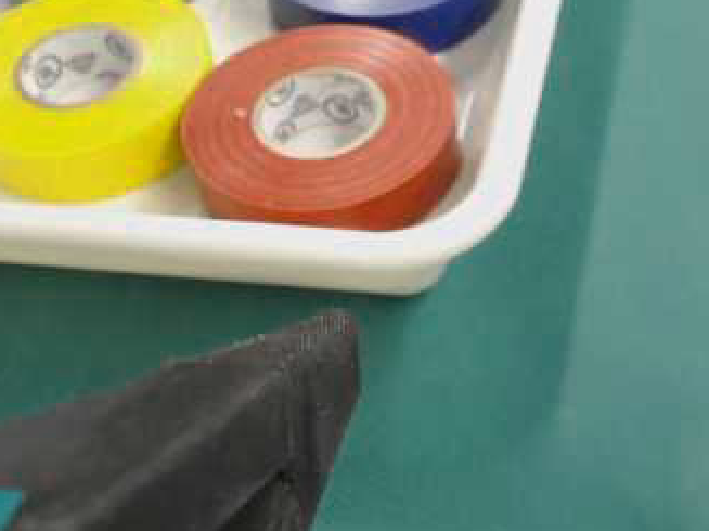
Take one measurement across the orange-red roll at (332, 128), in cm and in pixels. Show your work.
Real size ≈ 7.5 cm
Opposite edges: (181, 128), (454, 128)
Apparent size = 454 - 181 = 273 px
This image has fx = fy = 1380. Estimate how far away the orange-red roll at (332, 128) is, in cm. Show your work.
Distance from the camera = focal length · real size / apparent size = 1380 · 7.5 / 273 = 37.9 cm
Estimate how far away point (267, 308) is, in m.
0.357
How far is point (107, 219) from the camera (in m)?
0.332
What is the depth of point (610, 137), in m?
0.397
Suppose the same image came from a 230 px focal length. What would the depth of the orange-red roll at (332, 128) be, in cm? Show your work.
Distance from the camera = focal length · real size / apparent size = 230 · 7.5 / 273 = 6.3 cm
